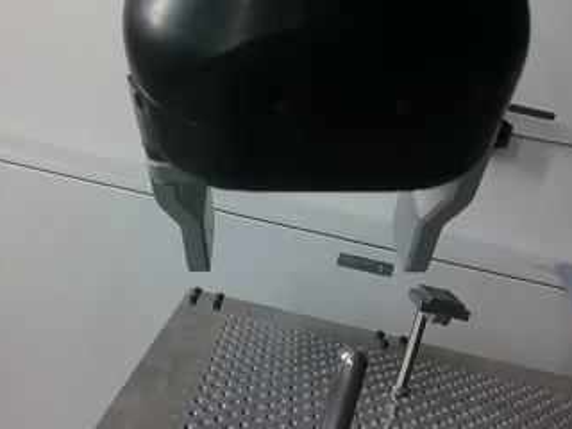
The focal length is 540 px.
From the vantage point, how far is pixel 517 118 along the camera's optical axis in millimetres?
1327

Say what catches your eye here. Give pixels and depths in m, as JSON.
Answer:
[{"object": "flat-headed post", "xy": [412, 347], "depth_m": 0.543}, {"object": "round-topped post", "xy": [347, 385], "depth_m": 0.205}]

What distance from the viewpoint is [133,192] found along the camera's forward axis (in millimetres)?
1139

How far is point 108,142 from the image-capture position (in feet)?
4.476

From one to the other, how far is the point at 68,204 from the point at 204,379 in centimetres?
79.5

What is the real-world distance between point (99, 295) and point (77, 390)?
9.65 inches

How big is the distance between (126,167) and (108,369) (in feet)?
1.537

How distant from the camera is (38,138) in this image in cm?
137.0

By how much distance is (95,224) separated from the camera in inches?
45.45

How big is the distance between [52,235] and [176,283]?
28.6 cm

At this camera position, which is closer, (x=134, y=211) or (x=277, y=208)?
(x=134, y=211)

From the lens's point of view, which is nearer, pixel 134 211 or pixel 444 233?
pixel 134 211

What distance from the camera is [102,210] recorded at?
1.148 m

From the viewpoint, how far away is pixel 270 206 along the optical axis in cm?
123.7

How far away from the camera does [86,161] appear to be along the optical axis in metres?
1.237

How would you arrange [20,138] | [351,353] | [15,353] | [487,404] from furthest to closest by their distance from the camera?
1. [20,138]
2. [15,353]
3. [487,404]
4. [351,353]

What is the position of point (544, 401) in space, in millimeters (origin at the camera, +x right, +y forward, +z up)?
(288, 613, -209)

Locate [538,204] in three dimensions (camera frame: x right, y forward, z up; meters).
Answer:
(0.617, 1.356, 0.023)
